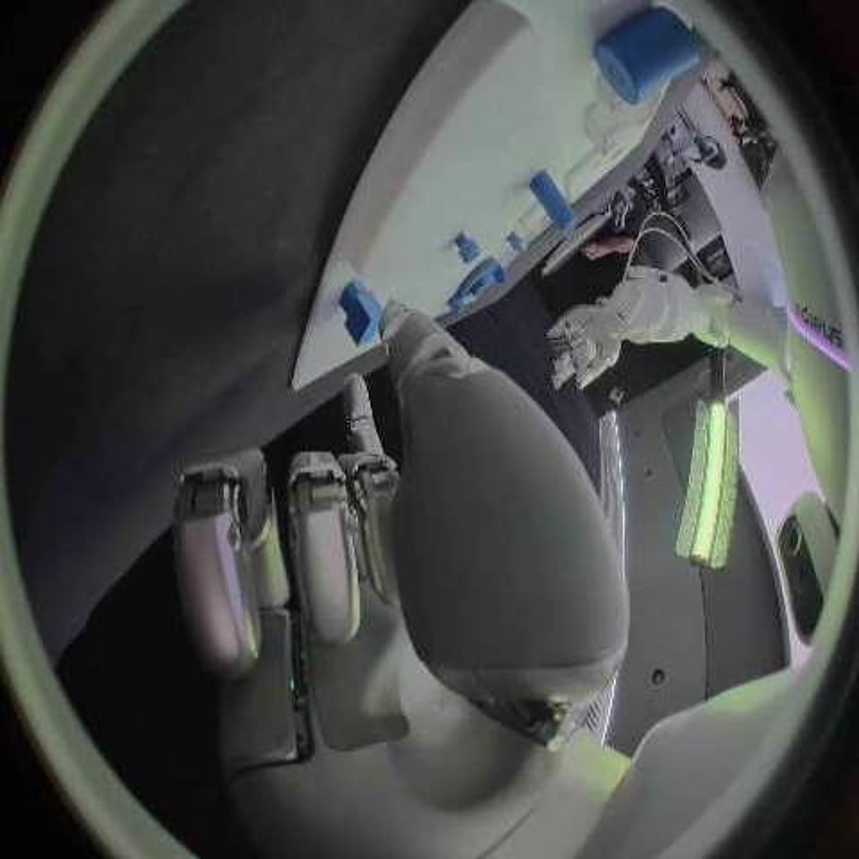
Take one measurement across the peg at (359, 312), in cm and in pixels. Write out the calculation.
Real span: about 2.3 cm
Opposite edges: (343, 321), (380, 302)
Span in the image = sqrt((380 - 343)^2 + (321 - 302)^2) = 42 px
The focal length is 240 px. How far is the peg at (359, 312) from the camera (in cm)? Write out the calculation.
Depth = focal length * real span / span in the image = 240 * 2.3 / 42 = 13.1 cm
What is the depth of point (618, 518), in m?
1.479
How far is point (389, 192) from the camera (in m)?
0.078
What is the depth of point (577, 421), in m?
1.821
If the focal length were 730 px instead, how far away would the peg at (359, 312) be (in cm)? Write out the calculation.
Depth = focal length * real span / span in the image = 730 * 2.3 / 42 = 40.0 cm
